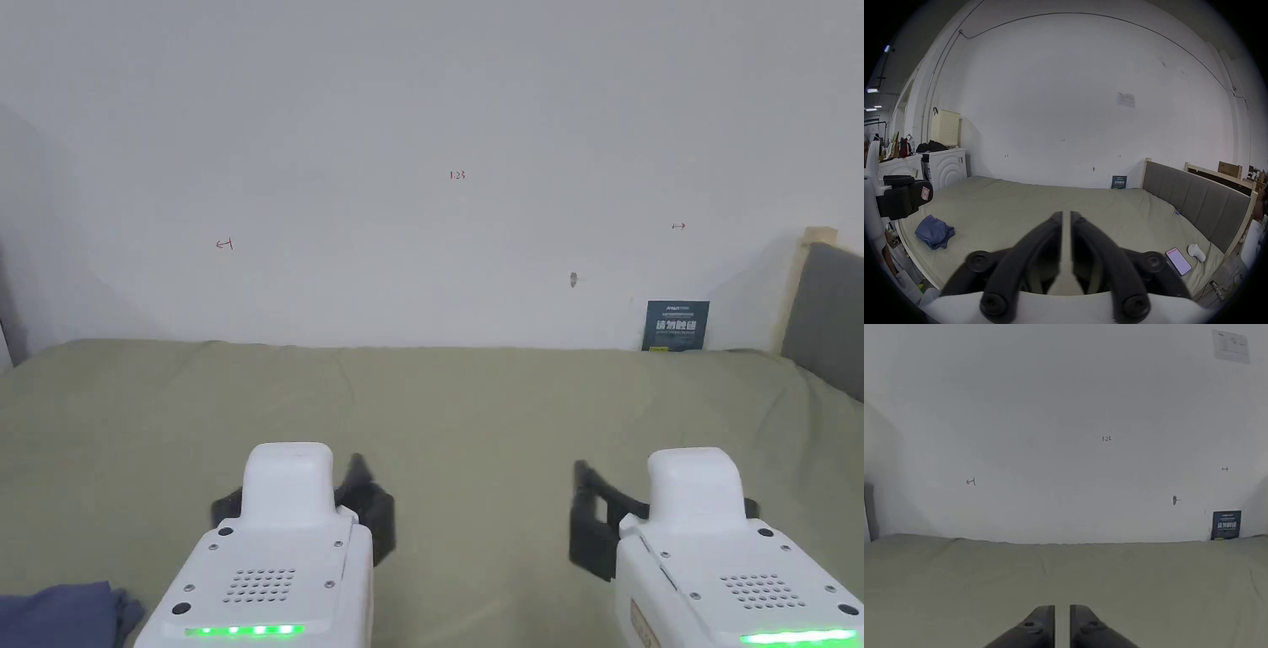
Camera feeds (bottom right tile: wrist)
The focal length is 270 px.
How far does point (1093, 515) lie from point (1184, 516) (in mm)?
459

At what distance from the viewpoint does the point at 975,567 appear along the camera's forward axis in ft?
2.996

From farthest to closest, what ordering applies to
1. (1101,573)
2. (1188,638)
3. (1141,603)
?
(1101,573) > (1141,603) > (1188,638)

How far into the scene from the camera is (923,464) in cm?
127.6

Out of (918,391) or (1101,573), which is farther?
(918,391)

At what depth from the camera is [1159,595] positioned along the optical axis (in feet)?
2.386

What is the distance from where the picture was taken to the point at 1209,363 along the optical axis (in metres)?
1.146

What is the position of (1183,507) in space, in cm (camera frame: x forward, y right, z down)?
(125.2, 57.8, 10.2)

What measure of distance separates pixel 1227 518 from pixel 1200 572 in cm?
55.9

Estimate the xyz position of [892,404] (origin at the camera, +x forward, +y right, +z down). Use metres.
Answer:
(1.237, -0.946, -0.451)

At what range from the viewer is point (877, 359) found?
1202 mm

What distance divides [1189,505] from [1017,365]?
107.3 centimetres

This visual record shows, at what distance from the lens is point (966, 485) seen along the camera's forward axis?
127.9 cm

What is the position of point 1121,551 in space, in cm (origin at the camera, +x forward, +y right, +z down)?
(109.3, 23.4, 27.2)

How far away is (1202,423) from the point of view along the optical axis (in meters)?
1.191

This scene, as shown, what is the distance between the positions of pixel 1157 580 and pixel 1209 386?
0.963 meters

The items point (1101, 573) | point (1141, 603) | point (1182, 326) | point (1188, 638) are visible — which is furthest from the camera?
point (1182, 326)

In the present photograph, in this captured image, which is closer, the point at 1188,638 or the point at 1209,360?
the point at 1188,638

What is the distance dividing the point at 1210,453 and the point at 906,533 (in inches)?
64.81

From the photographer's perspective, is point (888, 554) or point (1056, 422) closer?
point (888, 554)

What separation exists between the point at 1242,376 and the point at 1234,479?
1.784 ft

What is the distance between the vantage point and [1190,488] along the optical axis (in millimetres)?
1238

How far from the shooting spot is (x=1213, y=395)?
1.168 m
